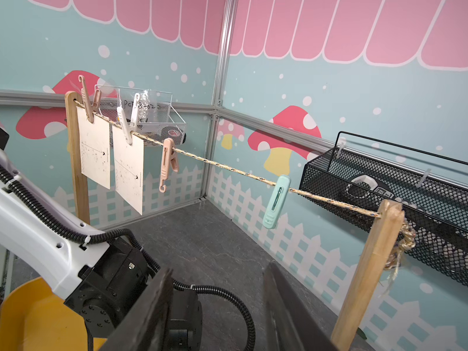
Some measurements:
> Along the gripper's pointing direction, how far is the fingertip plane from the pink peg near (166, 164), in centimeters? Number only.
20.4
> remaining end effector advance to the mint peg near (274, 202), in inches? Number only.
4.7
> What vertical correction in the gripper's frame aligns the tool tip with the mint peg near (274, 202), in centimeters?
down 4.0
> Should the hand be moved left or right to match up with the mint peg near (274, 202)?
right
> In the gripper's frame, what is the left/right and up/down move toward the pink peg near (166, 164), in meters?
left 0.075, down 0.036
